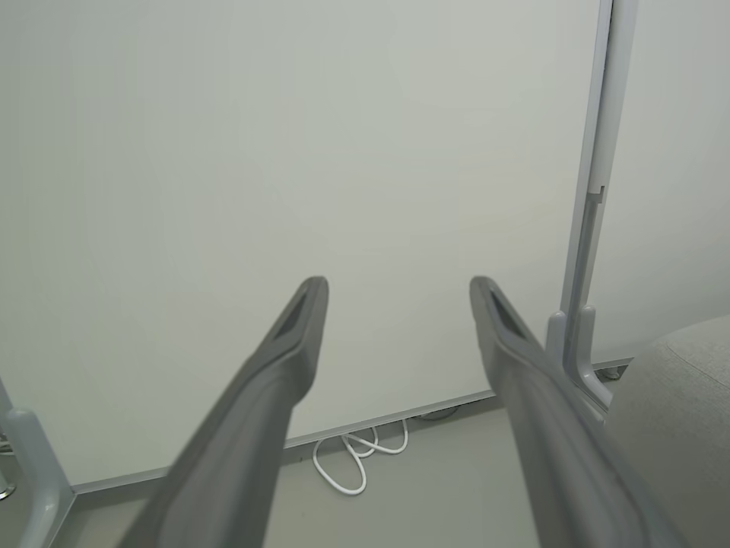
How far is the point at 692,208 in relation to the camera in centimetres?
72.4

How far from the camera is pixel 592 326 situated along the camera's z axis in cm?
77.1

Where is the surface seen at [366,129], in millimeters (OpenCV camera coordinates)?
(4, -216, 549)

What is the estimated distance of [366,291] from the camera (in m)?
0.640

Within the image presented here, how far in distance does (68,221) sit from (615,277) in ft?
3.183

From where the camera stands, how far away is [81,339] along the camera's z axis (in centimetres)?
57.9

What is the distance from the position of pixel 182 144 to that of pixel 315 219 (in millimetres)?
202

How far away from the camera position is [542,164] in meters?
0.622

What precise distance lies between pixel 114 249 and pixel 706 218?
1.151 m

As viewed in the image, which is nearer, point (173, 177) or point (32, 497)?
point (173, 177)

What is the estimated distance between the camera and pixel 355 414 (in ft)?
2.386

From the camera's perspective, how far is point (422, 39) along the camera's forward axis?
0.518 meters

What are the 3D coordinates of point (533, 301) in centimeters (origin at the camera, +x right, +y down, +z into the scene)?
(34.5, 5.6, 72.2)

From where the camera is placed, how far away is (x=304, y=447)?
2.607 feet

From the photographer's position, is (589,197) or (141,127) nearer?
(141,127)

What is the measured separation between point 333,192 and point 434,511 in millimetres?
565

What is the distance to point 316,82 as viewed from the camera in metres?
0.514

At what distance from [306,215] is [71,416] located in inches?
19.14

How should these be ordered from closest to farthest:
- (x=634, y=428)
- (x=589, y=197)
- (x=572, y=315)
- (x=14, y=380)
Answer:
(x=634, y=428) < (x=14, y=380) < (x=589, y=197) < (x=572, y=315)

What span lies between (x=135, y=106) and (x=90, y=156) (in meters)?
0.086

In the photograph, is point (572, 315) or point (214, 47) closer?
point (214, 47)

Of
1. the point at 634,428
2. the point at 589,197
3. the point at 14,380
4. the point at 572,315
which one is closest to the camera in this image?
the point at 634,428

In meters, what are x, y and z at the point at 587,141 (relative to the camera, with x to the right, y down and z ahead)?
(0.407, -0.244, 0.622)
